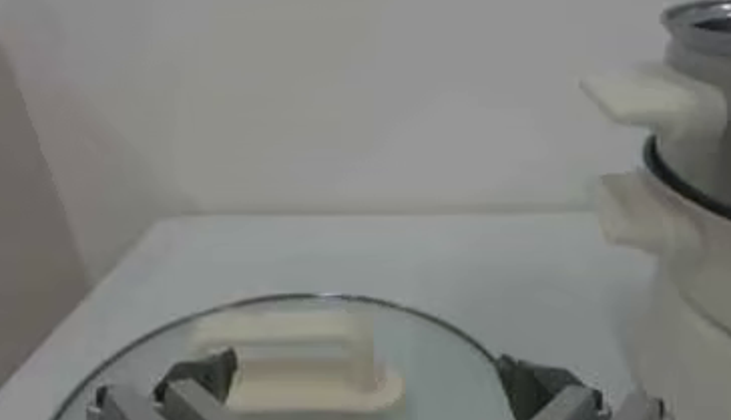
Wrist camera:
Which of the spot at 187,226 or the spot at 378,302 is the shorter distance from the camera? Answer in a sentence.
Comparing how far the spot at 187,226 and the spot at 378,302 are from the camera, the nearer is the spot at 378,302.
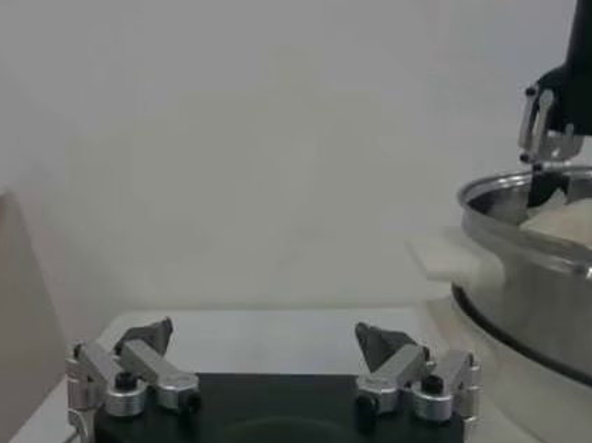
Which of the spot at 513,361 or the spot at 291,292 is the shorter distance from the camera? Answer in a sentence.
Comparing how far the spot at 513,361 and the spot at 291,292 are from the camera, the nearer is the spot at 513,361.
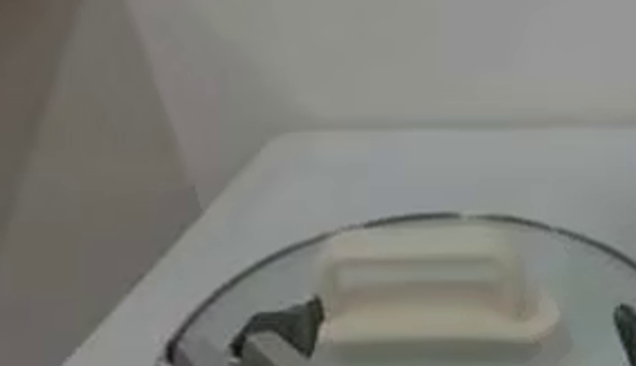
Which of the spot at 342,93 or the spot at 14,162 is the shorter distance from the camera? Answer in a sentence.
Comparing how far the spot at 342,93 and the spot at 14,162 are from the camera, the nearer is the spot at 342,93.
